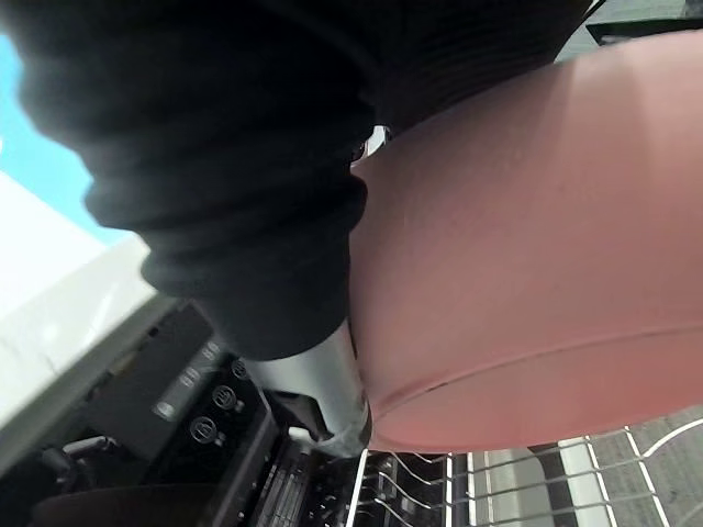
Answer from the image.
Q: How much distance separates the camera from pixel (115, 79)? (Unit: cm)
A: 3.8
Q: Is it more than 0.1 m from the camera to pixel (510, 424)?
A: Yes.
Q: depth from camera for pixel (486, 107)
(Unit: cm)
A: 6.5
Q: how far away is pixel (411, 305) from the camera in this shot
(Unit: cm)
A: 7.3
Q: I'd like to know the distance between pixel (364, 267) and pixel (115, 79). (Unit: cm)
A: 5.3
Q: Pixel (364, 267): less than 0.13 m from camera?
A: Yes.
